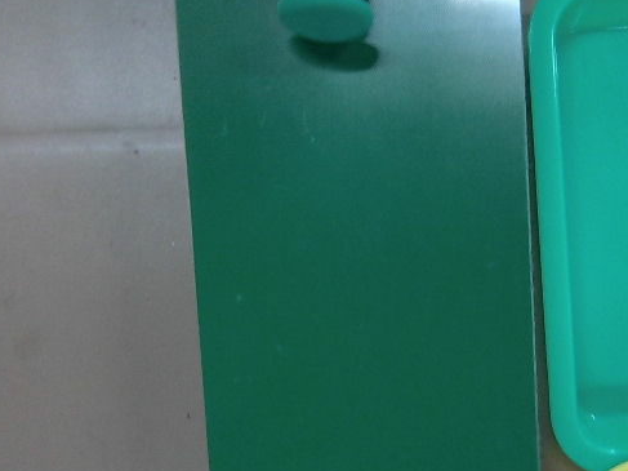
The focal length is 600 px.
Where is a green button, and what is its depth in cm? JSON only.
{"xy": [324, 12], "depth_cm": 24.4}
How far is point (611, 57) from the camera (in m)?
0.327
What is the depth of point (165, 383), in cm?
33.1
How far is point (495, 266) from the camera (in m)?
0.263
